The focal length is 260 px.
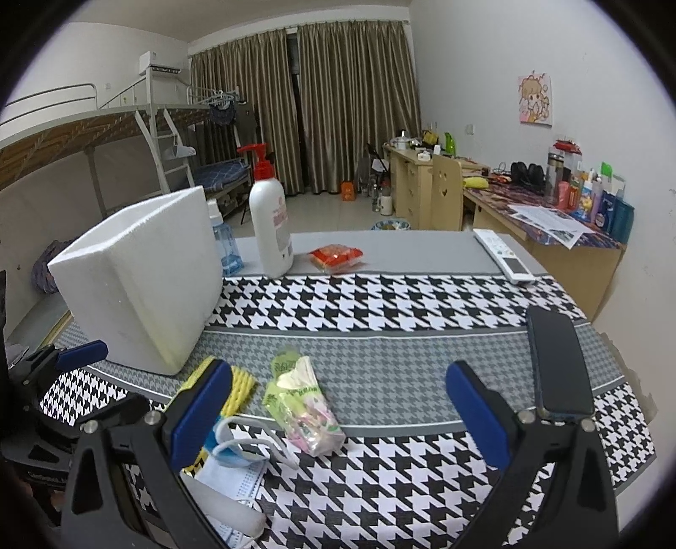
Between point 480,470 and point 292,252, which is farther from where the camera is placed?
point 292,252

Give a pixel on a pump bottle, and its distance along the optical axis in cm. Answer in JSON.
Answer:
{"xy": [270, 223], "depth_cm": 28.9}

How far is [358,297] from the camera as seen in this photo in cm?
28.4

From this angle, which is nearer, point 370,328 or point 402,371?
point 402,371

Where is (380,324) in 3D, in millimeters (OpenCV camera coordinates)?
(40, 35, 246)

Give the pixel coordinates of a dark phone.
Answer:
(557,362)

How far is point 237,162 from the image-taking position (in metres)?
2.704

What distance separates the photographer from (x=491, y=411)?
6.6cm

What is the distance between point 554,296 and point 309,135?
313.1 centimetres

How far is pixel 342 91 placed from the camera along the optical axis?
7.788 ft

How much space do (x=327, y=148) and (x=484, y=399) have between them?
319.1 cm

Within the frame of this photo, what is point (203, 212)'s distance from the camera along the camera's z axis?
24.5cm

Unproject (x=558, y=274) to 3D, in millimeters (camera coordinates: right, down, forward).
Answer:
(513, -31, 444)

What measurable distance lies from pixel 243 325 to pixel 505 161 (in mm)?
1493

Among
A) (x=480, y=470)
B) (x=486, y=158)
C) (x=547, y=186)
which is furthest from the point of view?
(x=486, y=158)

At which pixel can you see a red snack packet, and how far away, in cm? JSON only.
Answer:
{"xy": [335, 256], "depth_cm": 32.4}

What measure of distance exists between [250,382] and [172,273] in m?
0.119

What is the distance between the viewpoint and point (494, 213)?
55.6 cm

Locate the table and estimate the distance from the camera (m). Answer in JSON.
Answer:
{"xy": [380, 312], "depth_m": 0.261}

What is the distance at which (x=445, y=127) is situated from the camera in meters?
1.831

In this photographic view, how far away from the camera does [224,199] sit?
98.86 inches
